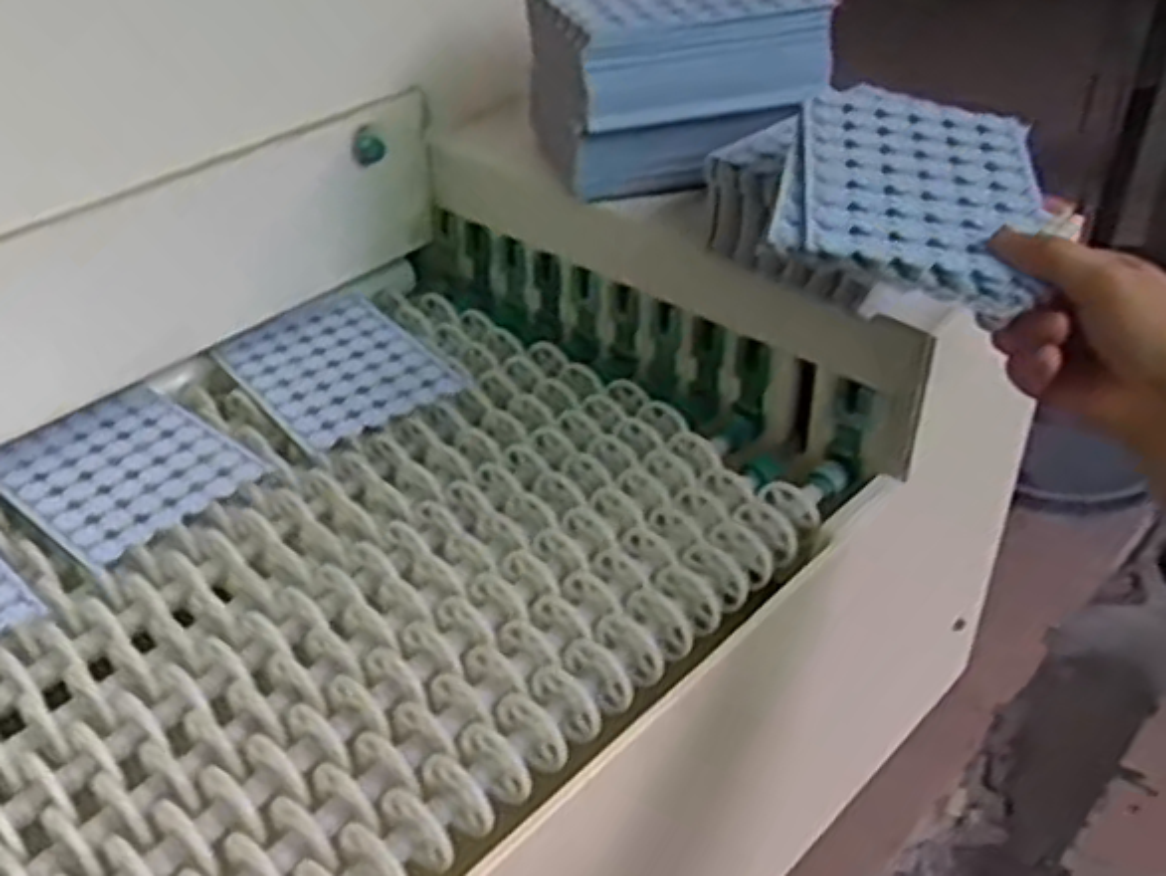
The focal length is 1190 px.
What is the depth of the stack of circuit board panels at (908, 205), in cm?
59.5
